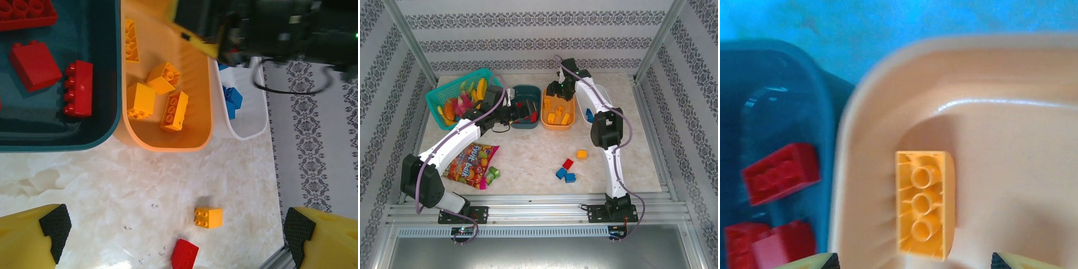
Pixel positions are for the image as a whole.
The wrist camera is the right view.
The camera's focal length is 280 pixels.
(1) How far is the orange brick at (x=924, y=205) in front of your fingers, counting only the gripper's forward direction, in meters? Roughly is fine. Use a full sentence.
Solution: For the fingertips to be even with the orange brick at (x=924, y=205), the arm must advance 0.07 metres.
